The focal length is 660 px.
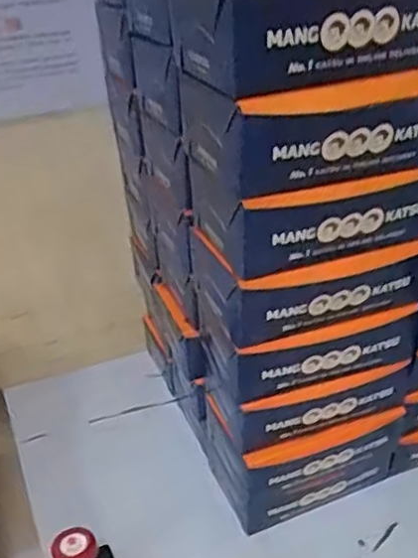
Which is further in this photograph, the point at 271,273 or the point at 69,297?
the point at 69,297

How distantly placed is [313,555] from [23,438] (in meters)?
0.379

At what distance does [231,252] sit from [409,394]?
0.271m

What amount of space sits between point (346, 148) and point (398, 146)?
0.045 meters

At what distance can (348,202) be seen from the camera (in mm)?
480

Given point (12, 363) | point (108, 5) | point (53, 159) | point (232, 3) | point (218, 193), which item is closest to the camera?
point (232, 3)

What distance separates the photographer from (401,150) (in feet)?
1.561

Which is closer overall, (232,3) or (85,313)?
(232,3)

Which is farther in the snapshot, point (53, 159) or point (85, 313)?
point (85, 313)

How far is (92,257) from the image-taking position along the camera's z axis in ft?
2.834

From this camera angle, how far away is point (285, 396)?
1.875 ft

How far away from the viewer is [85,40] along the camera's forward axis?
2.454ft

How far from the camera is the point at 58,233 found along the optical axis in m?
0.839

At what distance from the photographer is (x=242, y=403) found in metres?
0.561

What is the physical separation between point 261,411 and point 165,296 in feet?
0.724

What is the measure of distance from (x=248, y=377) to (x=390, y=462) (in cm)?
24.9

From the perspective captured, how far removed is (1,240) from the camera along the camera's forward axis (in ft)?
2.689

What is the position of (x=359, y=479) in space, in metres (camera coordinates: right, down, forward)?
(0.163, 0.216, 0.682)

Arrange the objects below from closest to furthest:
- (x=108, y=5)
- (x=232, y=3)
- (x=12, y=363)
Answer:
(x=232, y=3) → (x=108, y=5) → (x=12, y=363)

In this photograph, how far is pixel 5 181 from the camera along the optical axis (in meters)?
0.784

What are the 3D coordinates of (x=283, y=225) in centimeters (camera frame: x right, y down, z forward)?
(5.3, -3.7, 47.3)

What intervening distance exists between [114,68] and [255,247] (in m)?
0.313

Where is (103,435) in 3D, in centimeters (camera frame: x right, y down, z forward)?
(-12.9, 19.4, 81.4)
